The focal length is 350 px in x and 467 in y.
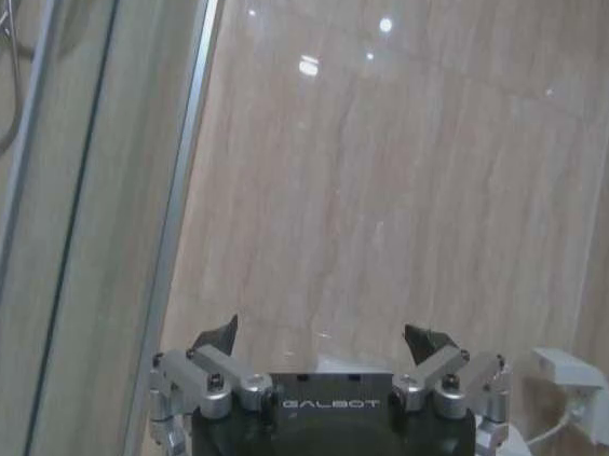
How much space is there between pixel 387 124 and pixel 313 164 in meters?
0.210

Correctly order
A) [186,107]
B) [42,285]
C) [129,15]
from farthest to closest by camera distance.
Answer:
1. [186,107]
2. [129,15]
3. [42,285]

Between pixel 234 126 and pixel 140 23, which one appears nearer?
pixel 140 23

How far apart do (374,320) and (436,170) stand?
1.118ft

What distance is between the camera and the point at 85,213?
52.0cm

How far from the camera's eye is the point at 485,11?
92.6cm

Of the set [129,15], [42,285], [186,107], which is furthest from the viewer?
[186,107]

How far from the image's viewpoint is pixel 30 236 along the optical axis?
1.379ft

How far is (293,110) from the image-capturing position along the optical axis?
2.963ft

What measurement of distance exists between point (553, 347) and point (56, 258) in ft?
3.651

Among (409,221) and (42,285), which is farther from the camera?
(409,221)

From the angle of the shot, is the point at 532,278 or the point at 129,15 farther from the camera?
the point at 532,278

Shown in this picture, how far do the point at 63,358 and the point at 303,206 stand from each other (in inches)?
21.64

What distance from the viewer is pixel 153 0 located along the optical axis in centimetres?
61.3

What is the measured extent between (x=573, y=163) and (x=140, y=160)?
108.8 cm

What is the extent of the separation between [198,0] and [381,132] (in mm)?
519

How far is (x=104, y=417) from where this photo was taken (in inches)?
30.26

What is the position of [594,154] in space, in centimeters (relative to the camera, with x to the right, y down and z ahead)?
(79.2, -15.1, 93.5)

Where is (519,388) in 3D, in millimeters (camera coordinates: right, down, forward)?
(568, 318, 912)

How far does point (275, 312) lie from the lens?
0.885m

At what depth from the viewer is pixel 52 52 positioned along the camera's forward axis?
0.429 metres

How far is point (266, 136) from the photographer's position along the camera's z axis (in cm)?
89.9

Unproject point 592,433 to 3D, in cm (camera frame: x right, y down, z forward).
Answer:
(66.7, 35.9, 79.9)
